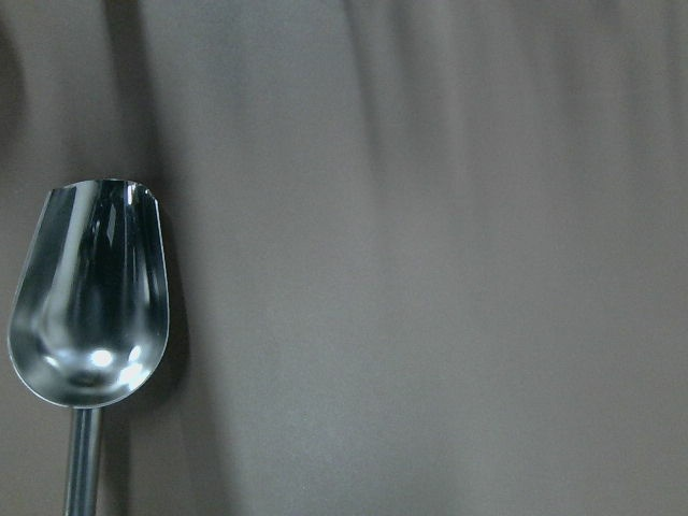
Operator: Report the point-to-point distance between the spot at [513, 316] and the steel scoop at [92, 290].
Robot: ~299mm
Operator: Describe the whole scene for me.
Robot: A shiny metal scoop is at the left of the view, with its handle running off the bottom edge. The rest is mostly a plain grey-brown surface with soft shadows and faint streaks of light. The lighting is dim, with bright reflections on the metal.
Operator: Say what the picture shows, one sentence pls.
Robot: A polished metal scoop with a straight handle against a plain, dimly lit grey-brown surface.
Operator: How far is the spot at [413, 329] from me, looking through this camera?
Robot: ~373mm
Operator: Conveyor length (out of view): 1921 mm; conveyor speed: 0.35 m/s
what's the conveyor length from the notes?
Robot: The conveyor length is given as 1921 mm.
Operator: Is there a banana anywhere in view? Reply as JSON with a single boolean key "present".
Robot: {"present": false}
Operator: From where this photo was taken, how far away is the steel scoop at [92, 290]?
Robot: ~324mm
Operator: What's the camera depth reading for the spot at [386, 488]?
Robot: ~380mm
